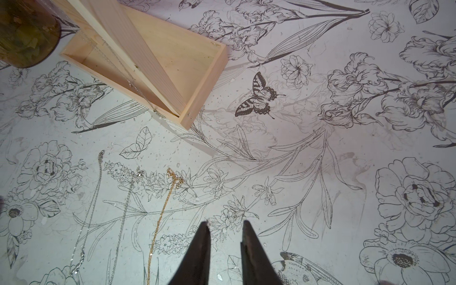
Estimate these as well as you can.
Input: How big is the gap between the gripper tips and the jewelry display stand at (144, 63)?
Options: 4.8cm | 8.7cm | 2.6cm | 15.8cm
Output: 15.8cm
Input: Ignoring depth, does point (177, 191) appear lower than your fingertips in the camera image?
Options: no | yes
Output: no
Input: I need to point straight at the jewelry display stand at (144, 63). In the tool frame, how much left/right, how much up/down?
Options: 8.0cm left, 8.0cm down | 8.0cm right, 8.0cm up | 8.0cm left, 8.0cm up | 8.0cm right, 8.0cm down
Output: 8.0cm left, 8.0cm up
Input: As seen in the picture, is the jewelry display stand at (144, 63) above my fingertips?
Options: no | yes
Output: yes
